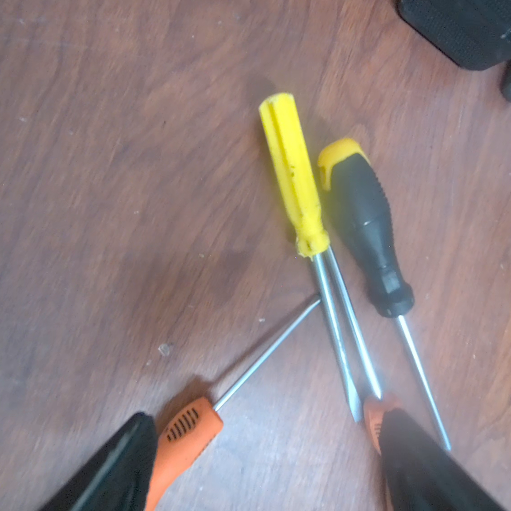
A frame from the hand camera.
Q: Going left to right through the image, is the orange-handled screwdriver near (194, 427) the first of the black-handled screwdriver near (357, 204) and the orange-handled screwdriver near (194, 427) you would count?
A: yes
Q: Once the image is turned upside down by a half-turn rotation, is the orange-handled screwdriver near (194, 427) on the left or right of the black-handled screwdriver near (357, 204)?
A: right
